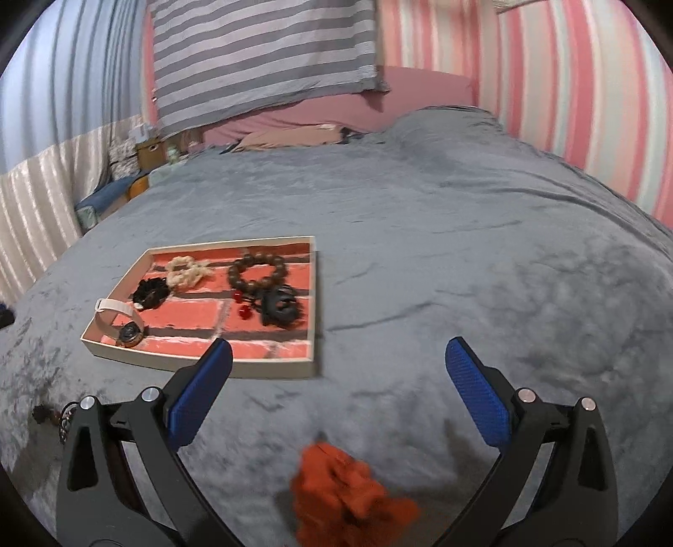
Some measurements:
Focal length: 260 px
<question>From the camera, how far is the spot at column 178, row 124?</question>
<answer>Around 1499 mm</answer>
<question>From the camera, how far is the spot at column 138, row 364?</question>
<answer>Around 227 mm</answer>
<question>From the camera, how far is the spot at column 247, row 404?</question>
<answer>Around 213 mm</answer>
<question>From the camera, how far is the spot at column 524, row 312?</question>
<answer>Around 247 mm</answer>
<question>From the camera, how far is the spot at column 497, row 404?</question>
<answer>Around 61 mm</answer>
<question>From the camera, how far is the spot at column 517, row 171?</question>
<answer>Around 462 mm</answer>
